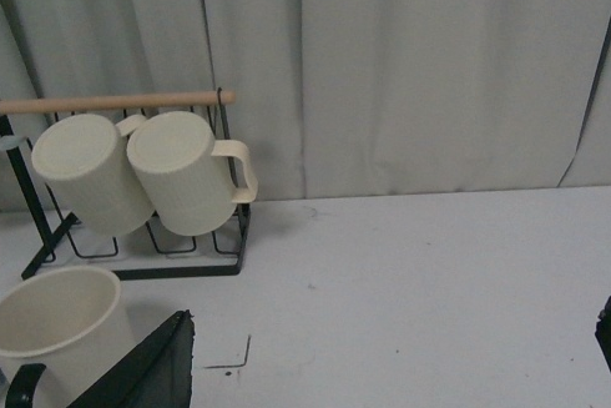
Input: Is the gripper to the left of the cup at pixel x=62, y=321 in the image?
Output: no
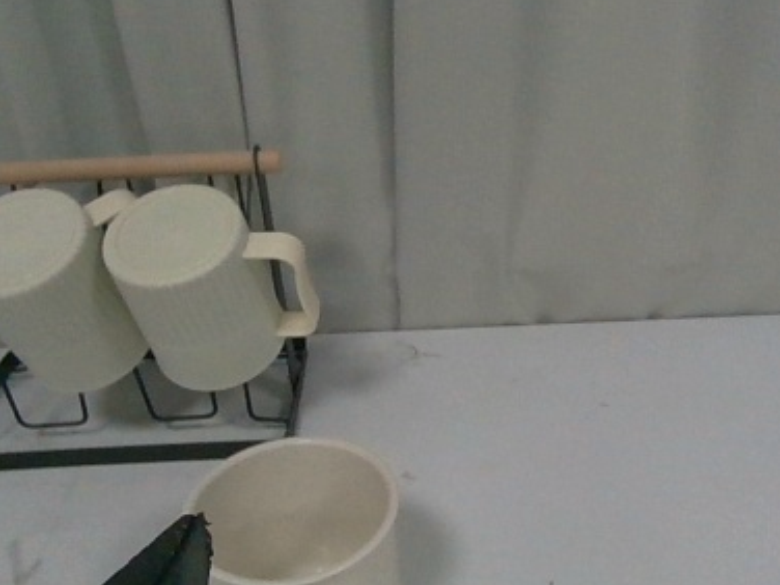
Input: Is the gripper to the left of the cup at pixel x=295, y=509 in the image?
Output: no
